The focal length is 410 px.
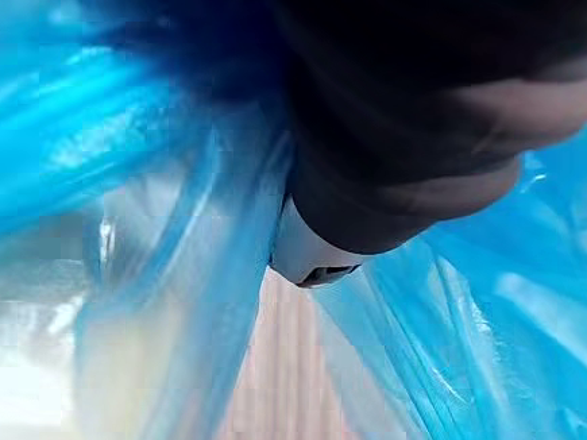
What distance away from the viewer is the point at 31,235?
0.121 meters

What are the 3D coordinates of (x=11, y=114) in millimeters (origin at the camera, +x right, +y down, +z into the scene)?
(-72, -27, 107)

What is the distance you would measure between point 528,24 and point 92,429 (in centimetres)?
15.6

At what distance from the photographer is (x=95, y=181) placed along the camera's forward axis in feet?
0.364

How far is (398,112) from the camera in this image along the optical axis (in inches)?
2.66

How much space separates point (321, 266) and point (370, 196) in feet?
0.092

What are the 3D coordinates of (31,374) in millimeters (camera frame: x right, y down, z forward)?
(-82, 48, 134)

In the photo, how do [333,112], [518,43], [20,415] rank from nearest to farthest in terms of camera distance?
[518,43], [333,112], [20,415]

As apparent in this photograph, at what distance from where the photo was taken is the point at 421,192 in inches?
3.20

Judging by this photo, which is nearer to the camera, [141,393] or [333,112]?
[333,112]

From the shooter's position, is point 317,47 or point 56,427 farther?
point 56,427

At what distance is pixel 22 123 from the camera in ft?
0.349

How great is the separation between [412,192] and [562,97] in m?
0.030

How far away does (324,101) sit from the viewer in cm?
7.7

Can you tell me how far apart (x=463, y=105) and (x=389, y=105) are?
0.47 inches

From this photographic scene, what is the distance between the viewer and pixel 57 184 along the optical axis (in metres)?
0.110

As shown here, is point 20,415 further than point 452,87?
Yes

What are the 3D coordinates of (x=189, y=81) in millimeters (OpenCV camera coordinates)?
(-27, -36, 108)

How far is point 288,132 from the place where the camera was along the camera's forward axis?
0.322ft

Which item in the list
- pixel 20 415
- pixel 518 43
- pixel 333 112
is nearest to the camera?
pixel 518 43

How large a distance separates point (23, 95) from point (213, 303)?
76 mm

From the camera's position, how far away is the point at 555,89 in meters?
0.062

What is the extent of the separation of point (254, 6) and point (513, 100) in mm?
67
